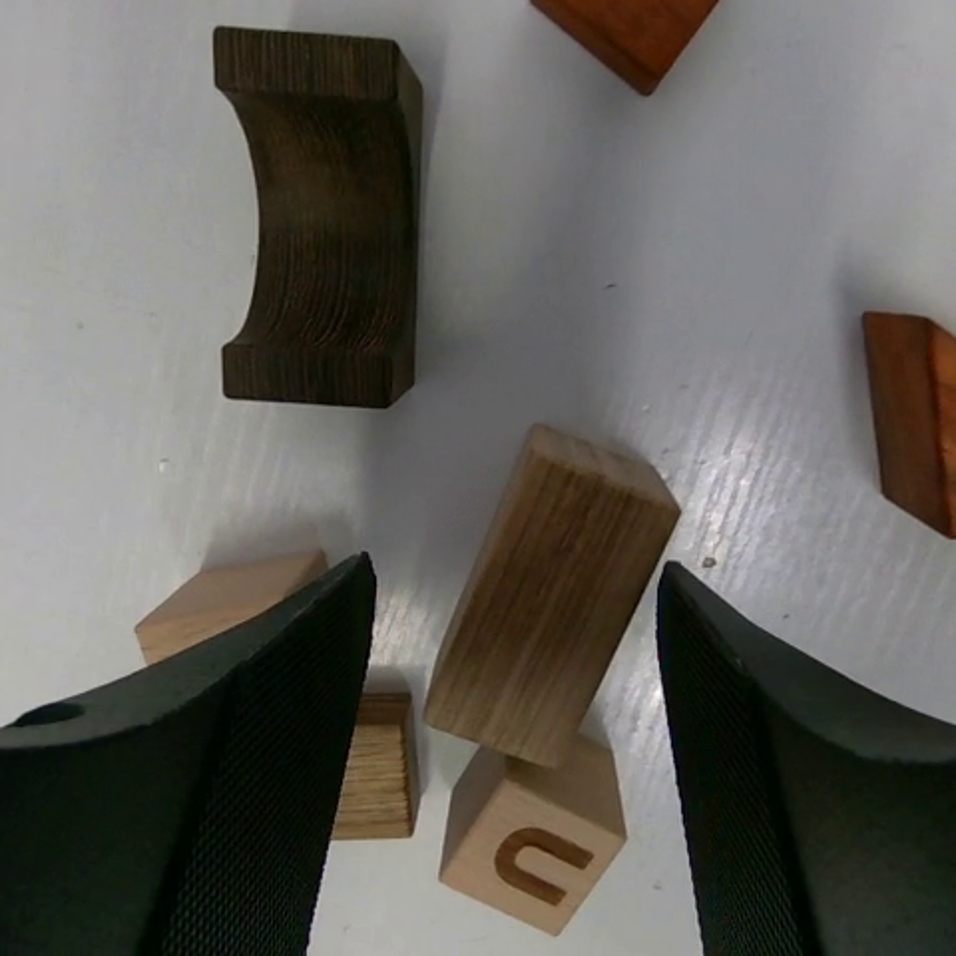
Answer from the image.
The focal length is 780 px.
### To pan the camera from the brownish-tan wooden block at (588,516) toward the tan block at (220,598), which way should it turn, left or right?
Left

### Horizontally in the camera view, the space between the tan block at (220,598) and the brownish-tan wooden block at (588,516) lies on which side of the brownish-tan wooden block at (588,516), left or right?
Left

